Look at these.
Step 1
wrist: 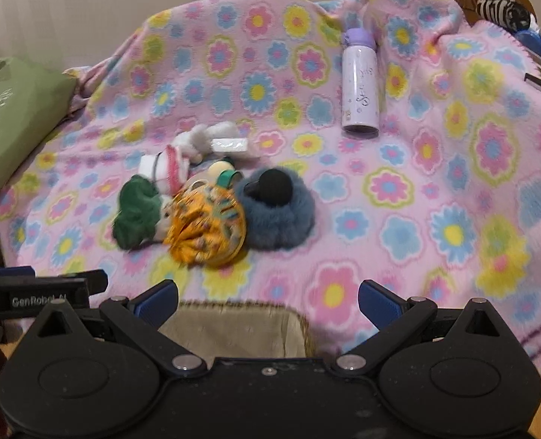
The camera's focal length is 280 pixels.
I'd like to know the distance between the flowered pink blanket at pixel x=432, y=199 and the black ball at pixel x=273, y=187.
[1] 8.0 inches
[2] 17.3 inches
[1] 8.0 inches
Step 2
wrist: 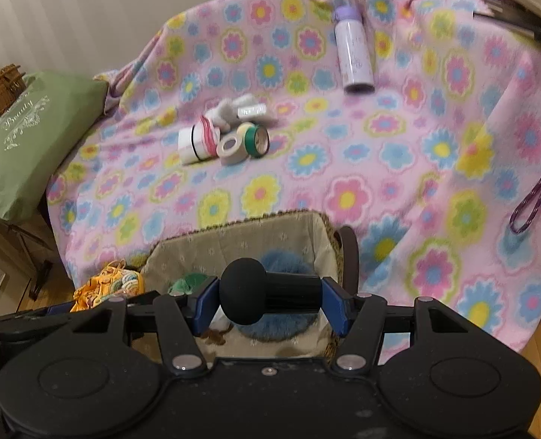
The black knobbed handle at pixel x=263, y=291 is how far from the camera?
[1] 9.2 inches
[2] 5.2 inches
[2] 5.2 inches
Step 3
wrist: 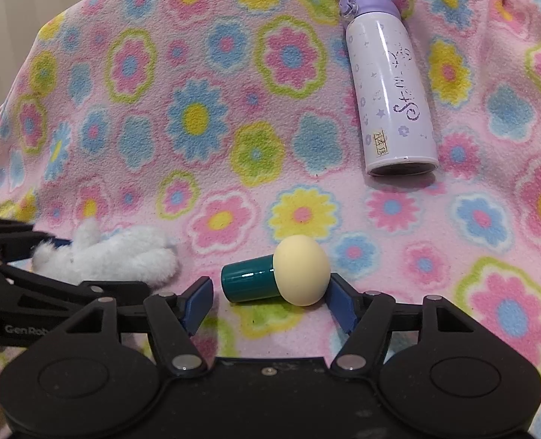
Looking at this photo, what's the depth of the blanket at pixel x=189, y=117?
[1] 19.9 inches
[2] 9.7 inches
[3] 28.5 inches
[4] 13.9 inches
[2] 9.7 inches
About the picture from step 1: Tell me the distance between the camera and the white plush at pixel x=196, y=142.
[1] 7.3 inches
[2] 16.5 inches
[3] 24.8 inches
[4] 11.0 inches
[2] 16.5 inches
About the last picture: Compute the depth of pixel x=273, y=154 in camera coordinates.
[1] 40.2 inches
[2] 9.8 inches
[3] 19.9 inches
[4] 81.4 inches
[2] 9.8 inches
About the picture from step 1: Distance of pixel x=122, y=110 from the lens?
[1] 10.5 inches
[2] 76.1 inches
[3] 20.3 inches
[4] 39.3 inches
[3] 20.3 inches
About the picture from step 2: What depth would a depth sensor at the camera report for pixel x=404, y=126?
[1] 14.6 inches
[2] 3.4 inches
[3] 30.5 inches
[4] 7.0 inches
[1] 14.6 inches
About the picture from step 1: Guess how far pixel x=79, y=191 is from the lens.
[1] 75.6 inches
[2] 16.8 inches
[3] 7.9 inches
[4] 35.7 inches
[2] 16.8 inches
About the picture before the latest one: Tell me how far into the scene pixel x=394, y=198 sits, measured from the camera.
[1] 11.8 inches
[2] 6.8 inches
[1] 11.8 inches
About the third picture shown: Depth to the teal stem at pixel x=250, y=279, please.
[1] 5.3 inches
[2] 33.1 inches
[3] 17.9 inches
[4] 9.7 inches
[1] 5.3 inches
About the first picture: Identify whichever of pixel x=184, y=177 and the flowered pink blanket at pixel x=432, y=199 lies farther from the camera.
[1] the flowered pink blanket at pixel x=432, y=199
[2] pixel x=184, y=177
[2] pixel x=184, y=177
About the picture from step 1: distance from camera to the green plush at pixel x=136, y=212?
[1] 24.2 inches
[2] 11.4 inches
[2] 11.4 inches
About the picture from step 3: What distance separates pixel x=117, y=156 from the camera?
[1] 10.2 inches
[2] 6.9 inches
[1] 10.2 inches
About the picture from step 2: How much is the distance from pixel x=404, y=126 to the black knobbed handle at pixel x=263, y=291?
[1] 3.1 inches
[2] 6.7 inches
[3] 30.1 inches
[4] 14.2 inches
[4] 14.2 inches
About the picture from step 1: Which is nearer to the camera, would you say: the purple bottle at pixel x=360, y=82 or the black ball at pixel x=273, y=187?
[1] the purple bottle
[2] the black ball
[2] the black ball
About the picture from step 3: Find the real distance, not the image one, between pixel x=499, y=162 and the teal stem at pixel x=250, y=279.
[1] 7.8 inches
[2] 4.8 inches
[1] 7.8 inches
